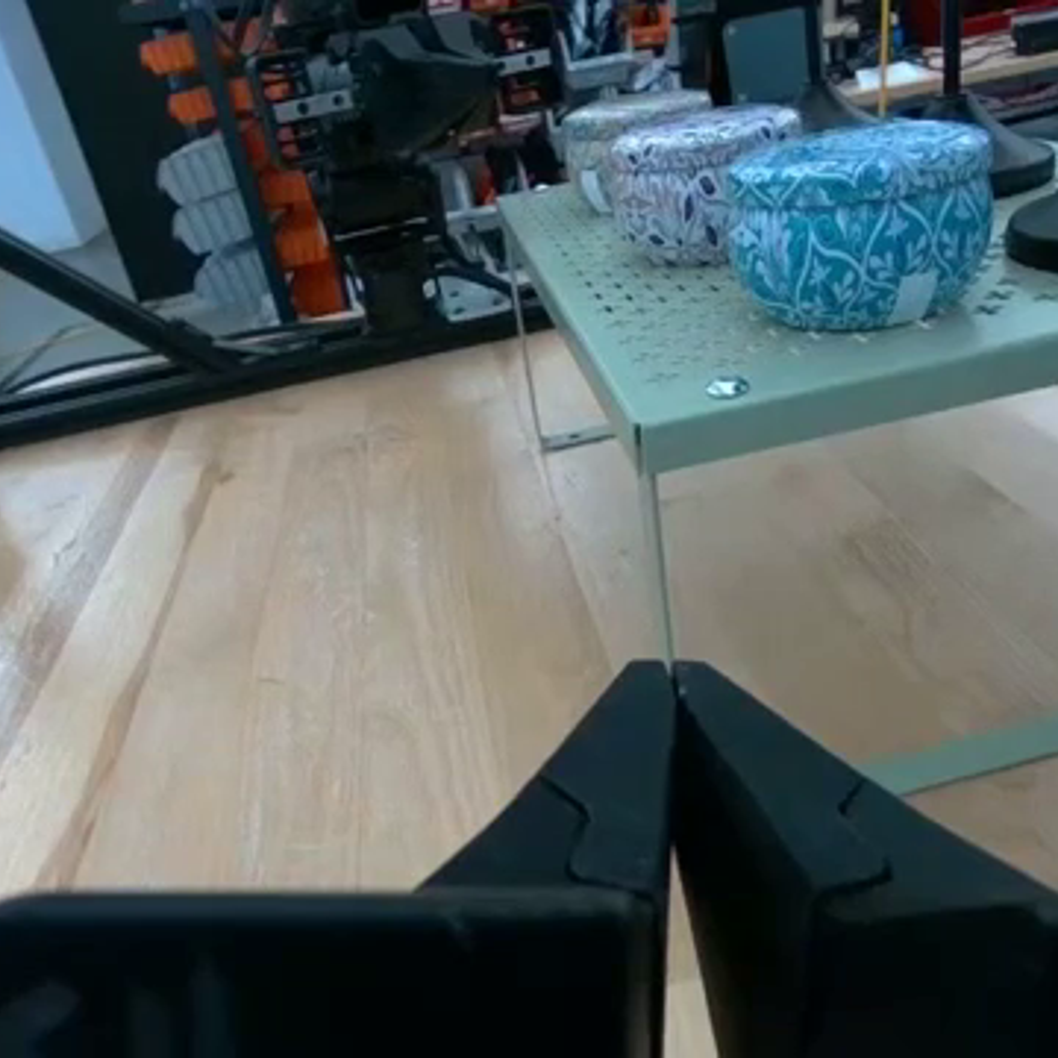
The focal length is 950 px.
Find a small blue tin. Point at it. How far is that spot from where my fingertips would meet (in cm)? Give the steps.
Where the fingertips would meet: at (662, 696), depth ≈ 10.9 cm
Small blue tin: at (862, 201), depth ≈ 20.5 cm
Ahead = object depth - fingertip depth = 20.5 - 10.9 = 9.6 cm
Right of the fingertips ≈ 5.3 cm
Down from the fingertips ≈ -9.0 cm
Distance = sqrt(ahead^2 + right^2 + down^2) = sqrt(9.6^2 + 5.3^2 + (-9.0)^2) = 14.2 cm
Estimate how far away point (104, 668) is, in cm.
40.9
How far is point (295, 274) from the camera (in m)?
2.642
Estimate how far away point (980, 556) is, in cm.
37.3
